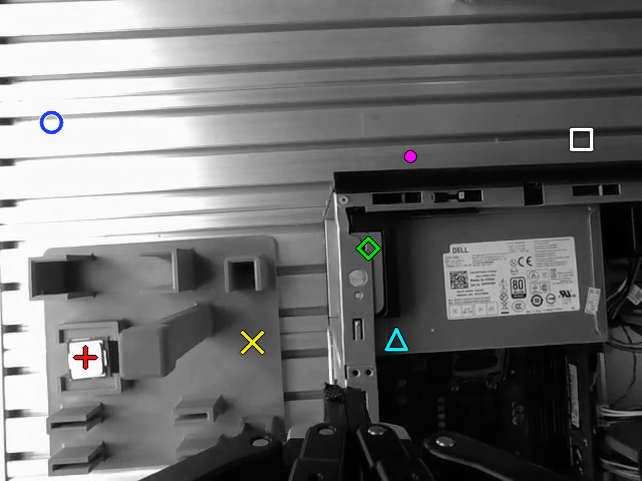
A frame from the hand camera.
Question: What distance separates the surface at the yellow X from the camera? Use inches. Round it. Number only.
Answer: 15

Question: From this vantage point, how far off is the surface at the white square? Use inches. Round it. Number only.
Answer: 15

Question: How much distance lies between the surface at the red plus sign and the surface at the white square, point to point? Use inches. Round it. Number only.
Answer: 20

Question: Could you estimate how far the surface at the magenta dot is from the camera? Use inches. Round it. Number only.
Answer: 15

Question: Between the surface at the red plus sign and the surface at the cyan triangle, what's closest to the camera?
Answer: surface at the cyan triangle

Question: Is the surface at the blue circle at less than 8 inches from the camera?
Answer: Nope.

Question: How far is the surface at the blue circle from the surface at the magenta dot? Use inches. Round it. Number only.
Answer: 14

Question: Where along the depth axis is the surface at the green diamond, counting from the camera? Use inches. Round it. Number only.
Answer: 8

